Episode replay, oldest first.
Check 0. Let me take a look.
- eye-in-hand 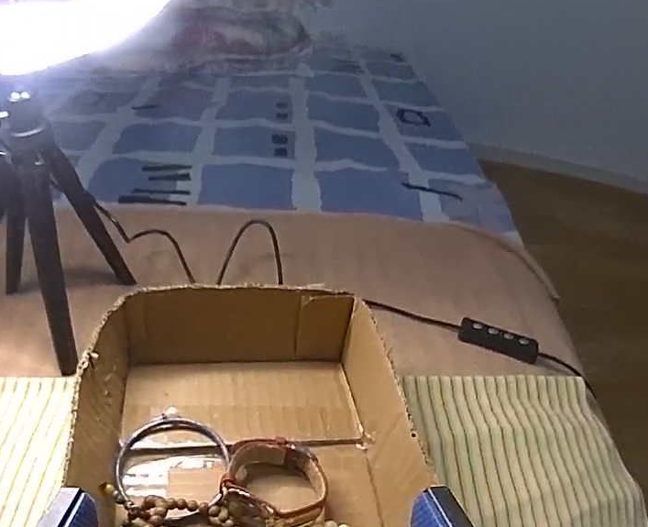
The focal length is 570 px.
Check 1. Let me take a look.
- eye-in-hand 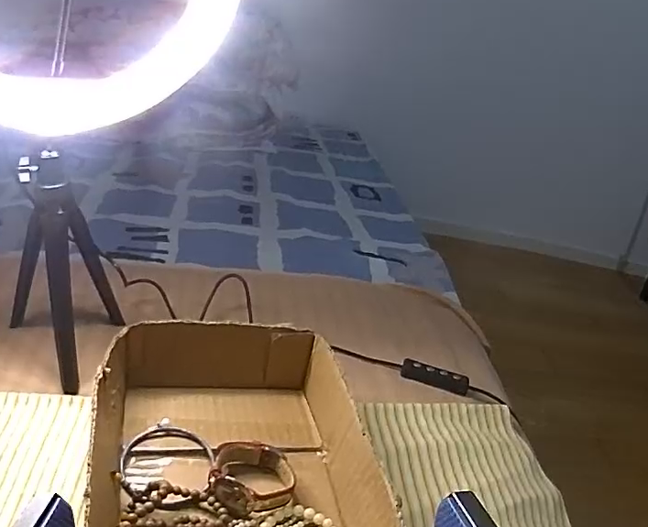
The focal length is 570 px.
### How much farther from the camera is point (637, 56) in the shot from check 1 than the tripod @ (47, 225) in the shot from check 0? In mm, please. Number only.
1292

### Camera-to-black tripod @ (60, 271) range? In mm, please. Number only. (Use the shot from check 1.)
434

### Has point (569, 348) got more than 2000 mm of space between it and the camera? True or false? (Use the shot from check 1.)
False

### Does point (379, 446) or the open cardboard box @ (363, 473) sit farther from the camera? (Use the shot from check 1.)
point (379, 446)

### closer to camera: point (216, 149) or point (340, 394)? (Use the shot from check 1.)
point (340, 394)

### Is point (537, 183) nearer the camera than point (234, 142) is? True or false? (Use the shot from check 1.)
False

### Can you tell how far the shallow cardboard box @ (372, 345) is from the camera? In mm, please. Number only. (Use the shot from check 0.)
352

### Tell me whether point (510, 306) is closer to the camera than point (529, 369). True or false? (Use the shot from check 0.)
False

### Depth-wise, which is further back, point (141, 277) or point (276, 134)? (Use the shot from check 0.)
point (276, 134)

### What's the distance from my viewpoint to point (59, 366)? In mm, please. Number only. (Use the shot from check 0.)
382

